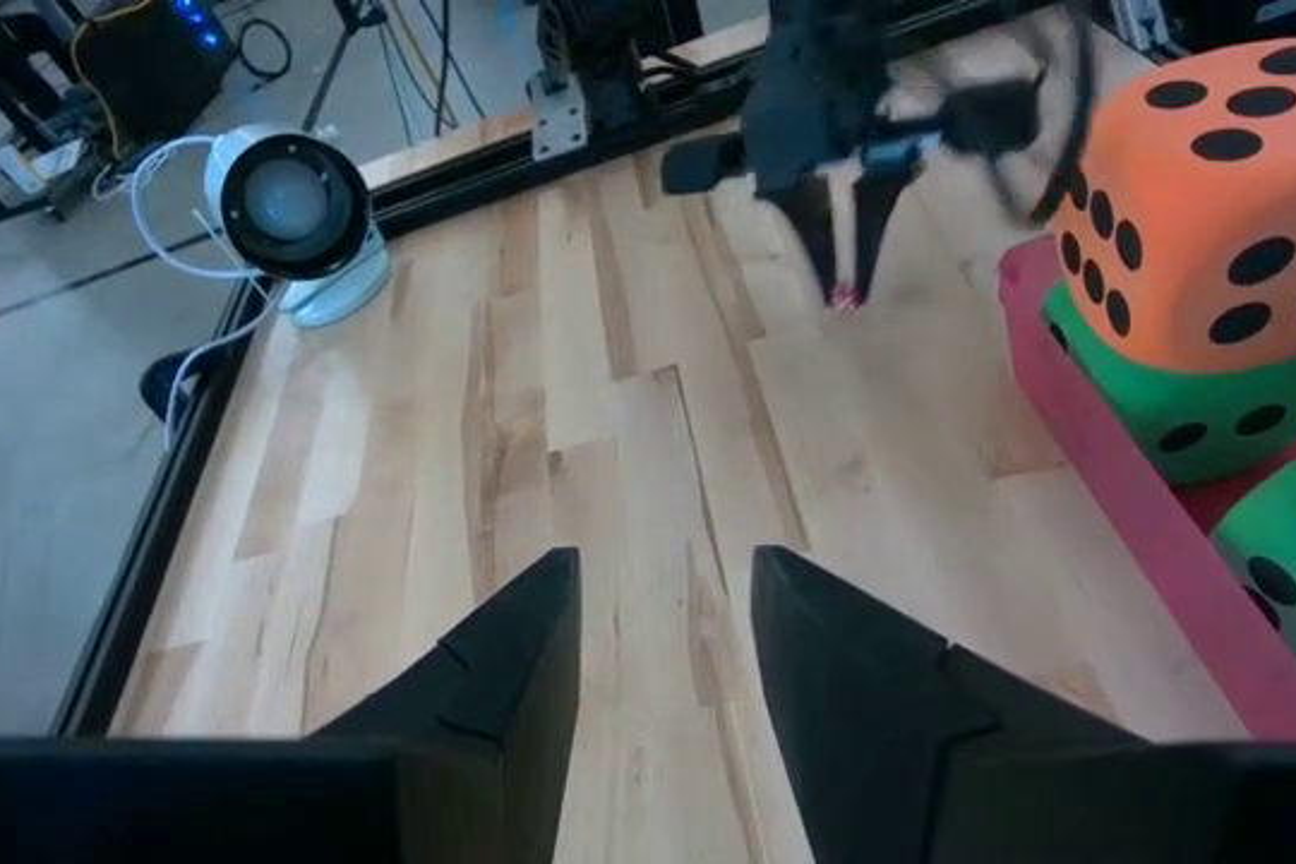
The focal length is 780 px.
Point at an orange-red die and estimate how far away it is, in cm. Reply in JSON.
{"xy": [1208, 217], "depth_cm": 22.2}
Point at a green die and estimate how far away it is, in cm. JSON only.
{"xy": [1208, 421], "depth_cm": 28.3}
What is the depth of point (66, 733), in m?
0.425
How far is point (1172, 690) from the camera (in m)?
0.282
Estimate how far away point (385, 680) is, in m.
0.400
